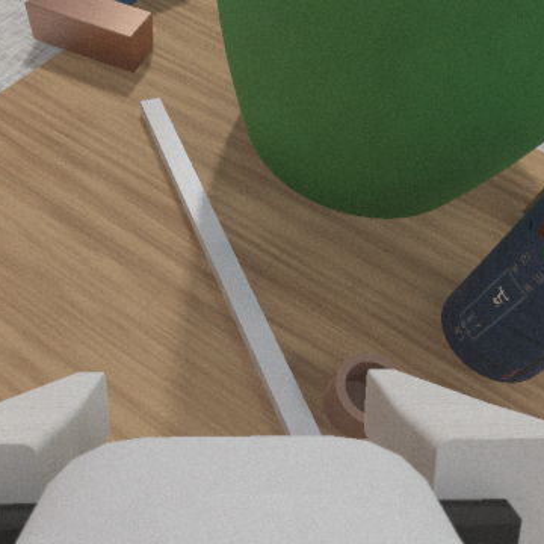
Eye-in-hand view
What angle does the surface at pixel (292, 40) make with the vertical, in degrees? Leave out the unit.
8
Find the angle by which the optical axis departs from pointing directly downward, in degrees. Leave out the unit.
33
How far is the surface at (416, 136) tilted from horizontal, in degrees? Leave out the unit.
79
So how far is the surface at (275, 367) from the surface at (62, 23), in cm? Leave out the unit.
31.3
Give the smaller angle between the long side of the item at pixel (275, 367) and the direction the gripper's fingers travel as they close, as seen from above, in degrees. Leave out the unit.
68
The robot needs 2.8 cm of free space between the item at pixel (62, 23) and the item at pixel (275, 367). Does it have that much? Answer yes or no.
Yes
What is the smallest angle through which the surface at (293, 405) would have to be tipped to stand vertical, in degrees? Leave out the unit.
90
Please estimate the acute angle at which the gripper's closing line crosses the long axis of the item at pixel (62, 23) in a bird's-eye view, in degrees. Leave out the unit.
21
